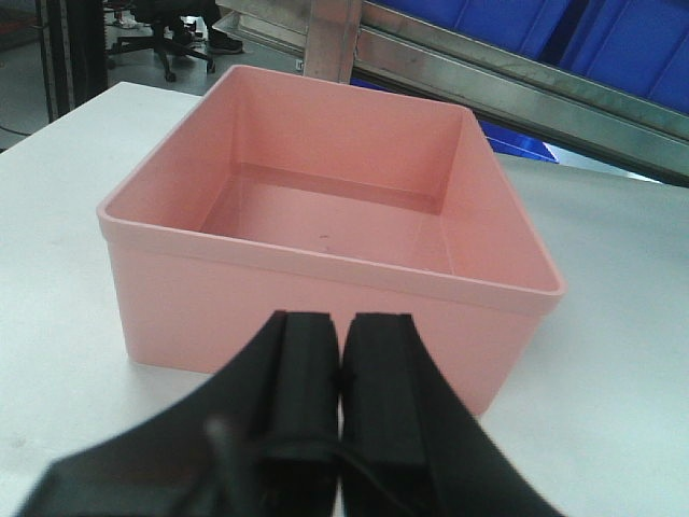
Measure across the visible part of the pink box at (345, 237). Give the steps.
Physical size ≈ 22.9 cm
Edges: (105, 201), (557, 270)
Size in the image = √((557 - 105)² + (270 - 201)²) = 457 px
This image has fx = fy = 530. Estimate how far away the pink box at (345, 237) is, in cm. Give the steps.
Distance = focal length × physical size / size in the image = 530 × 22.9 / 457 = 26.6 cm
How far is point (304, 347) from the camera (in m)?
0.099
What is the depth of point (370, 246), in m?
0.456
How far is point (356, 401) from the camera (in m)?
0.084
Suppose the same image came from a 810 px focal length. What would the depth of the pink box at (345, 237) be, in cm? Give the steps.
Distance = focal length × physical size / size in the image = 810 × 22.9 / 457 = 40.6 cm
